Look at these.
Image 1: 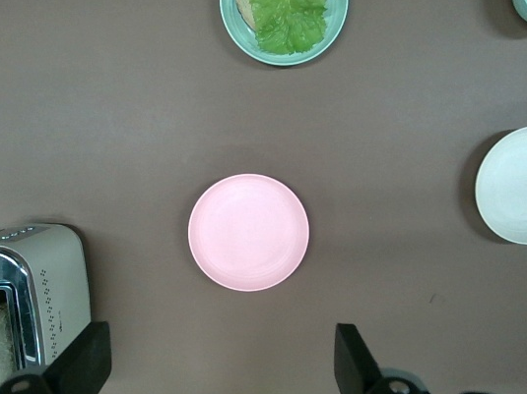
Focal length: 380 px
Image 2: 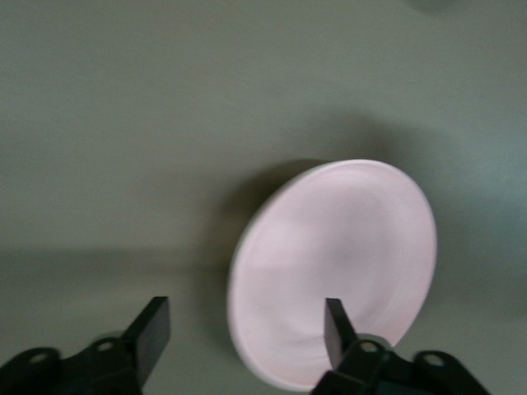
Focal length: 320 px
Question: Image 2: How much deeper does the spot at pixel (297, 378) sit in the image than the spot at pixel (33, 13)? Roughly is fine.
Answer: 7 centimetres

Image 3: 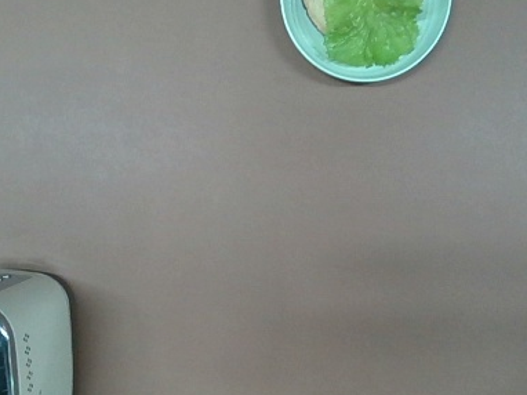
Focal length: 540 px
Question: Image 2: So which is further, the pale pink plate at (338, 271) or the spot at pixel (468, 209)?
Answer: The spot at pixel (468, 209)

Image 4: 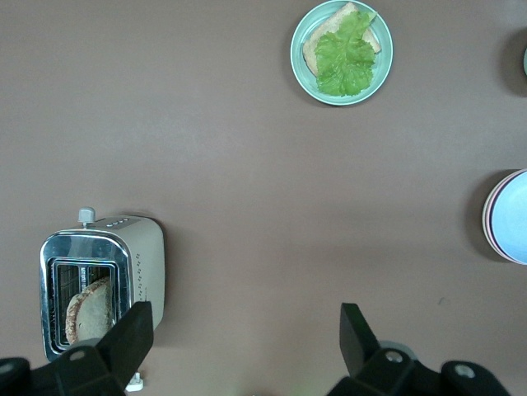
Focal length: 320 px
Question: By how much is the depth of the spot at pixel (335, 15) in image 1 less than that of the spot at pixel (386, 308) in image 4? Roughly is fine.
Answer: 9 centimetres

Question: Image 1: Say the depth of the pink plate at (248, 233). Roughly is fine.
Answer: 65 centimetres

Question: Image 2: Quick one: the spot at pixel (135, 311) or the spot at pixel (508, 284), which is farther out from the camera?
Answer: The spot at pixel (508, 284)

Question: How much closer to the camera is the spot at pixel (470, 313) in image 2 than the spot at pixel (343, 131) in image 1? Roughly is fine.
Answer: 28 centimetres

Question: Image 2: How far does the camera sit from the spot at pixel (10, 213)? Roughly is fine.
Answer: 19 centimetres

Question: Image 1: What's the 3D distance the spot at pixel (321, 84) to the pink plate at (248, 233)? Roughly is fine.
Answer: 27 centimetres

